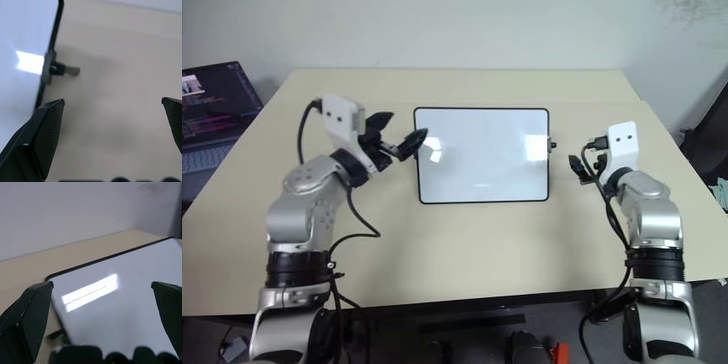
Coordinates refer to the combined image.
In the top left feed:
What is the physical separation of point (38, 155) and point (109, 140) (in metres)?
0.12

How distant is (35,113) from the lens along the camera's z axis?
0.246ft

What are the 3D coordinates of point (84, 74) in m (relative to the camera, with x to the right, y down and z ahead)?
(-0.011, -0.029, 0.259)

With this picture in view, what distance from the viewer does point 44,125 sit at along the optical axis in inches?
2.74

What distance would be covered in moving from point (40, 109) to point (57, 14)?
0.13 meters

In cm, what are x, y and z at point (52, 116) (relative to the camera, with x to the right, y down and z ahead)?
(-2.0, 1.4, 8.1)

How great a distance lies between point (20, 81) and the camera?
0.16 m

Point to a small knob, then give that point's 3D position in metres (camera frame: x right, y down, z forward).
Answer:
(59, 69), at (-0.033, -0.023, 0.162)

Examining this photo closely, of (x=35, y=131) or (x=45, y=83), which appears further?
(x=45, y=83)

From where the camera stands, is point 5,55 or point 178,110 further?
point 5,55

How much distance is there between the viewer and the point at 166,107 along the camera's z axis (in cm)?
9.7

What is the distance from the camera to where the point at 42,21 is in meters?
0.17

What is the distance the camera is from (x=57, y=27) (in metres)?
0.17

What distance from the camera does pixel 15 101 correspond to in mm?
160

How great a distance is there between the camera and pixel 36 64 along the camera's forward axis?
16.3cm

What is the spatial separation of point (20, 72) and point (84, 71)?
4.70 inches

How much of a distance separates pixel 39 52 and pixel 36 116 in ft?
0.36
